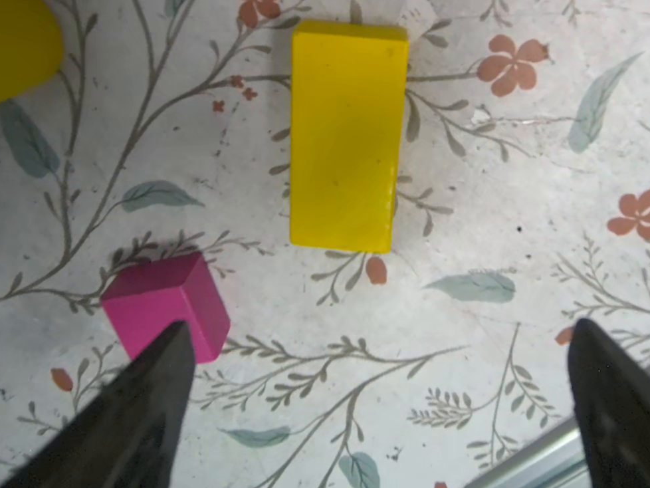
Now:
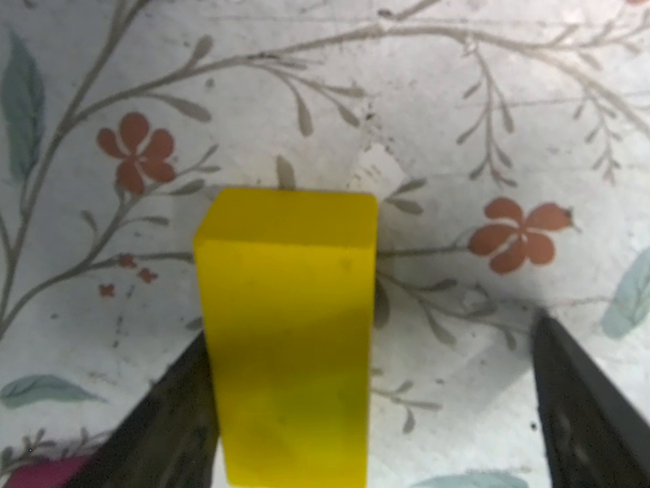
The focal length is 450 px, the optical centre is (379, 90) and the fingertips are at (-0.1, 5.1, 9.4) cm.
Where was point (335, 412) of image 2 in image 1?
[373, 174]
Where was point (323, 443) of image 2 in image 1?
[363, 202]
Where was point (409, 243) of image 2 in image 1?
[436, 70]
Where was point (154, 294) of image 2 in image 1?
[252, 110]
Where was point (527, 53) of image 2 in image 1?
out of view
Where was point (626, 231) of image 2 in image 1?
[584, 63]
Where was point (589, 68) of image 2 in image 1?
out of view
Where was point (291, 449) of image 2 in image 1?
[340, 208]
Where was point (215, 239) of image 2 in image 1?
[306, 32]
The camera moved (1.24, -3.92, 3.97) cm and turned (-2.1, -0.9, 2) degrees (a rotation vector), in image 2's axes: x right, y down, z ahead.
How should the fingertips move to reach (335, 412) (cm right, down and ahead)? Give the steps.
Match in image 1: (373, 174)
Lens distortion: small
Corrected for the turn = (373, 174) rotated by (2.1, 0.9, -2) degrees = (383, 157)
Parallax in y = 157 - 412 = -255 px
Pixels from centre = 157 - 90 = 67 px
Depth = (focal length · move down - pixels from centre · move ahead) / parallax = (450 · (-3.92) - 67 · 3.97) / (-255) = (-1764 - 265.99) / (-255) = -2029.99 / (-255) = 8.0 cm
Right of the camera ≈ -0.8 cm
Down from the camera ≈ 5.3 cm
Offset = (right, down, depth) - fingertips = (-0.8, 5.3, 8.0) - (-0.1, 5.1, 9.4) = (-0.7, 0.2, -1.4) cm
If I closed now, would that point be between the fingertips? yes
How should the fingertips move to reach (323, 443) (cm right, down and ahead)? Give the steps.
Match in image 1: (363, 202)
Lens distortion: small
Corrected for the turn = (363, 202) rotated by (2.1, 0.9, -2) degrees = (374, 185)
Parallax in y = 185 - 443 = -258 px
Pixels from centre = 185 - 90 = 95 px
Depth = (focal length · move down - pixels from centre · move ahead) / parallax = (450 · (-3.92) - 95 · 3.97) / (-258) = (-1764 - 377.15) / (-258) = -2141.15 / (-258) = 8.3 cm
Right of the camera ≈ -1.0 cm
Down from the camera ≈ 6.1 cm
Offset = (right, down, depth) - fingertips = (-1.0, 6.1, 8.3) - (-0.1, 5.1, 9.4) = (-0.9, 1.0, -1.1) cm
If I closed now, would that point be between the fingertips? yes
